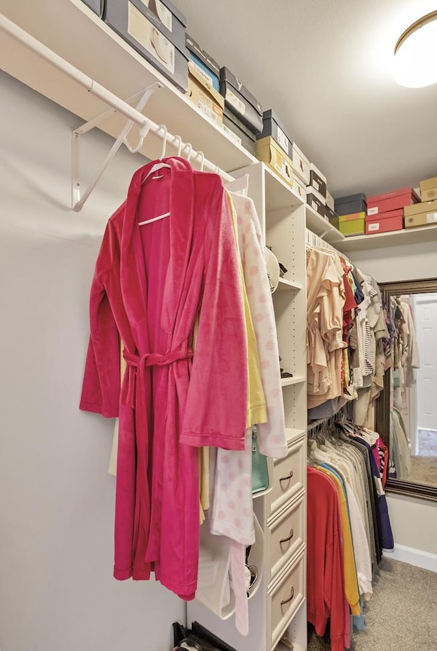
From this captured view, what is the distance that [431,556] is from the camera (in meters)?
2.30

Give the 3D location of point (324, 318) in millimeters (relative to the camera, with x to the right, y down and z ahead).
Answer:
(490, -32, 1554)

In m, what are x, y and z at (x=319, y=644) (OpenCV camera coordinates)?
(0.50, 1.58, 1.66)

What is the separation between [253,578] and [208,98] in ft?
5.58

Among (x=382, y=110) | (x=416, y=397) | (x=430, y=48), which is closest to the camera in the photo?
(x=430, y=48)

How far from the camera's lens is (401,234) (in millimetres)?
2232

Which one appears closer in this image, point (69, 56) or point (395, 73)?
point (69, 56)

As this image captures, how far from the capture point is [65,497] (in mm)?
1010

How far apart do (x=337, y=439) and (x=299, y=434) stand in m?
0.82

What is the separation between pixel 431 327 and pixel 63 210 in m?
2.45

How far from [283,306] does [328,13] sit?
1075mm

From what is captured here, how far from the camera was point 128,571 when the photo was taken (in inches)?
33.3

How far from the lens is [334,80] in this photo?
4.69ft

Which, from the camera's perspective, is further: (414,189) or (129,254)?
(414,189)

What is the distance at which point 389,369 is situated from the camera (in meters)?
2.57

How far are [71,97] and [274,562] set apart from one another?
171 cm

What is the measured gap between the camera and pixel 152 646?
129 centimetres

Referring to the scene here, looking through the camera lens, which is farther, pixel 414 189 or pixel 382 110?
pixel 414 189

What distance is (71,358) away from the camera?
3.41ft

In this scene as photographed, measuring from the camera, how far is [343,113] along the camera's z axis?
1640 mm

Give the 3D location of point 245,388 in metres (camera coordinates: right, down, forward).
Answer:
(0.06, 0.14, 0.76)

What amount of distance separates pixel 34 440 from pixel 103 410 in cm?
19

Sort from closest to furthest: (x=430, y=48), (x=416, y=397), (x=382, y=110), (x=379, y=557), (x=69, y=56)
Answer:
(x=69, y=56) → (x=430, y=48) → (x=382, y=110) → (x=379, y=557) → (x=416, y=397)
